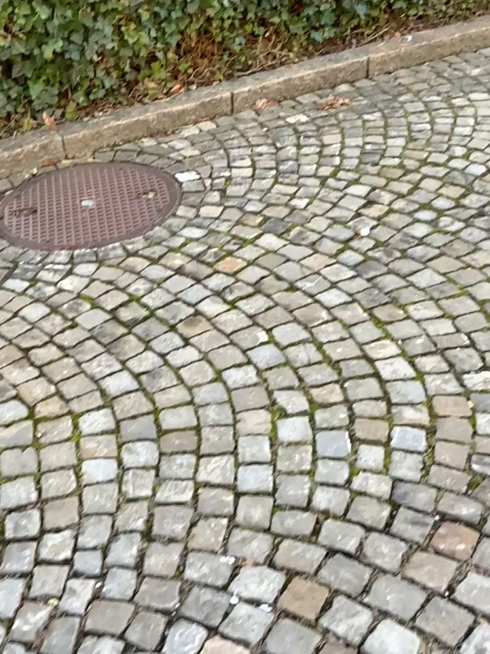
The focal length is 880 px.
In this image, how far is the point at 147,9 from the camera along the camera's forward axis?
12.9ft

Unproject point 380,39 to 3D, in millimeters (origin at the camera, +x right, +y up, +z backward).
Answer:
(691, 1468, -4618)

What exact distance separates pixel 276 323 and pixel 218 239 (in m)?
0.59

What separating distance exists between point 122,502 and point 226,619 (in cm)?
43

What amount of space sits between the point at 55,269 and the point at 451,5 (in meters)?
2.85

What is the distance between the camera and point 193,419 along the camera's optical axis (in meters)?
2.34

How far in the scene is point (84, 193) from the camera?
3.53 m

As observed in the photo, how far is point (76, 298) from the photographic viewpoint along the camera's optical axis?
288 cm

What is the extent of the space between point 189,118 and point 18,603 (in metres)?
2.69

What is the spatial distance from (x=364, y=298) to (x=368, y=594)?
1.17m

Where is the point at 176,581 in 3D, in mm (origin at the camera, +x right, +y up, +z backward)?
(-148, -551, -1889)

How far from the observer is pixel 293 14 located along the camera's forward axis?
4.31m

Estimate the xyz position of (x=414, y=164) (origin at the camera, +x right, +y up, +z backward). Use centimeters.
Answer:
(67, 65, -360)

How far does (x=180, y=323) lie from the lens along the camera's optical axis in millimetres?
2726

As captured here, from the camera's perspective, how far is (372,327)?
2.68m

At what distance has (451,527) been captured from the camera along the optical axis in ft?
6.54

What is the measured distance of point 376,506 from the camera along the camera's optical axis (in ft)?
6.74

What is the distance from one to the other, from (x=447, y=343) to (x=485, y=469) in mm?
530
